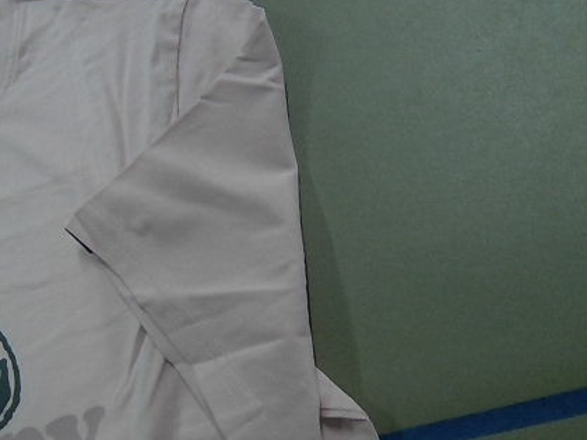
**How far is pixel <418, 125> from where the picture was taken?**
31.1 centimeters

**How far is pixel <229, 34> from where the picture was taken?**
35.7 centimeters

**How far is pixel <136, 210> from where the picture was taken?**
34.1 centimeters

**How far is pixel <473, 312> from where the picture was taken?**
28.0 centimeters

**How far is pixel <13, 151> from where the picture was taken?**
38.1 centimeters

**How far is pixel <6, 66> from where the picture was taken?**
40.0 centimeters

